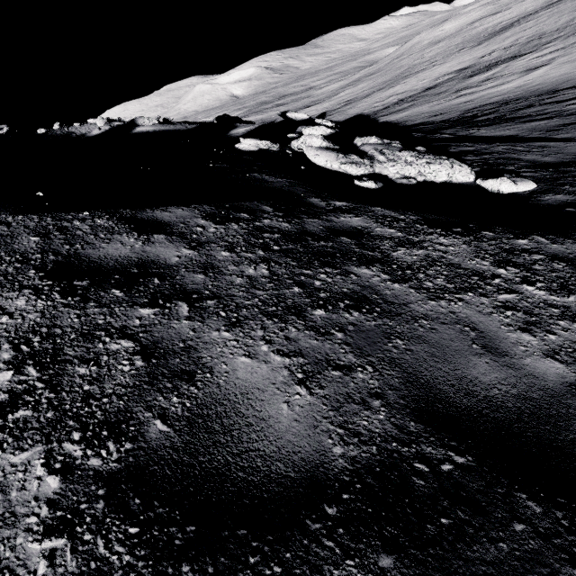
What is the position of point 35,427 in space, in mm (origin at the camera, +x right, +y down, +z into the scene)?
(-1387, 769, 1582)

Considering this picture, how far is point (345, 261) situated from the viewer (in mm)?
3166

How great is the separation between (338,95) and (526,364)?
2615 inches

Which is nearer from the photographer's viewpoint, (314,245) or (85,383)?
(85,383)

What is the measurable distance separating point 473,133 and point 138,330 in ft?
52.3

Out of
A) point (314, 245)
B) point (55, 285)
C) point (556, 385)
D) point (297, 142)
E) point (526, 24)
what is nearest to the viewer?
point (556, 385)

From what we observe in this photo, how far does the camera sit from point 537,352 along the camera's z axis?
226 centimetres

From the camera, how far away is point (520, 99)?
643 inches

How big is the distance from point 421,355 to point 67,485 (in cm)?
226

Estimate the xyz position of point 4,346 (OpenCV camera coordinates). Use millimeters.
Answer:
(-1941, 397, 1969)

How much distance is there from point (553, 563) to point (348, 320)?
5.30ft

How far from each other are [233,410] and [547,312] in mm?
2858

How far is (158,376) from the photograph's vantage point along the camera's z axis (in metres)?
1.87

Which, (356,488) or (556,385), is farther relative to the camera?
(556,385)

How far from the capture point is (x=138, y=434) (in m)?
1.59

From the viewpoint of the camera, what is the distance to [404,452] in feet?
5.32

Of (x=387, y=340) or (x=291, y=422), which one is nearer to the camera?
(x=291, y=422)

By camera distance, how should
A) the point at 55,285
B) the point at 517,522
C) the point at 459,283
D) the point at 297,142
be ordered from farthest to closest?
the point at 297,142, the point at 459,283, the point at 55,285, the point at 517,522

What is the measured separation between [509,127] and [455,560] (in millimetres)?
16279

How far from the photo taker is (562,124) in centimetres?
1078

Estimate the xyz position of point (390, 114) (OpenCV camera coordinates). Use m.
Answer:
(9.73, -16.51, 27.44)

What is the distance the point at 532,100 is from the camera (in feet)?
50.5

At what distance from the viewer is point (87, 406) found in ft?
5.56
